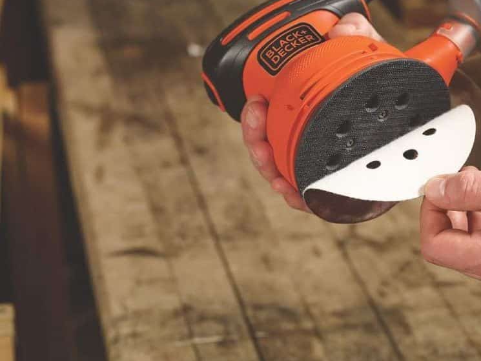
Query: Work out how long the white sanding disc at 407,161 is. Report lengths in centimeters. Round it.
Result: roughly 12 cm
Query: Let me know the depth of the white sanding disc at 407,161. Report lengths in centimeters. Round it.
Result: roughly 90 cm
